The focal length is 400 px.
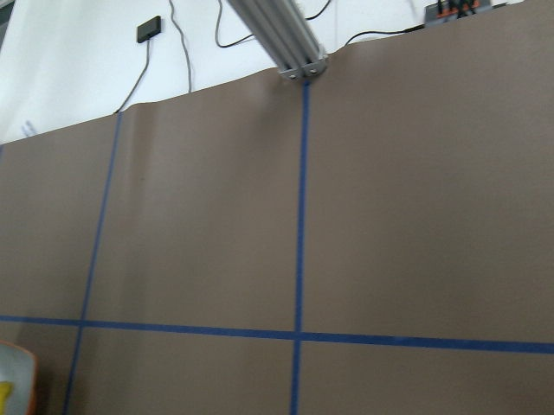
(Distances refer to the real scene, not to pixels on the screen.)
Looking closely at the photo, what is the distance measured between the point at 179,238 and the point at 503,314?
17.77 inches

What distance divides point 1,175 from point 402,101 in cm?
90.7

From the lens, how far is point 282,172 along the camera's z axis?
22.75 inches

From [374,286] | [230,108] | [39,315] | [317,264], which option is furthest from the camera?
[39,315]

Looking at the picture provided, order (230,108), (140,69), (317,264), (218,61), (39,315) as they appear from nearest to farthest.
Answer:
(317,264) → (230,108) → (39,315) → (218,61) → (140,69)

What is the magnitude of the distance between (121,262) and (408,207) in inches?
18.65

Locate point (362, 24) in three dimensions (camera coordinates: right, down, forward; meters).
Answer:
(0.152, -0.324, 0.712)

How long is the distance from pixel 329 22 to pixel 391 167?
384mm

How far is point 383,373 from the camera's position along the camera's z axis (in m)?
0.447

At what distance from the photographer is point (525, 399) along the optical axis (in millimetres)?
383

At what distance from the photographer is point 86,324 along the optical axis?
674mm

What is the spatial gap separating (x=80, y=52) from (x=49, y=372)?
86.0 centimetres

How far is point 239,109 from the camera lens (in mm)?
648

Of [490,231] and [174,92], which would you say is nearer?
[490,231]

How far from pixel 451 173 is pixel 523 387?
0.768 ft

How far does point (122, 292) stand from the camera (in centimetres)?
65.7

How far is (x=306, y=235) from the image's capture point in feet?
1.754

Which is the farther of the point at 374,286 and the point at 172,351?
the point at 172,351

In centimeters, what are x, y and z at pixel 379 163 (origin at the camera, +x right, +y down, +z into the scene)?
(13.2, -5.4, 51.4)

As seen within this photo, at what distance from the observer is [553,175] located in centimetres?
42.2

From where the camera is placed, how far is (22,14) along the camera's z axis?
1366 millimetres

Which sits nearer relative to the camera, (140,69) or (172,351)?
(172,351)

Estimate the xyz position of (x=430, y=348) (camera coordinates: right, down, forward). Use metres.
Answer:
(0.166, 0.155, 0.432)
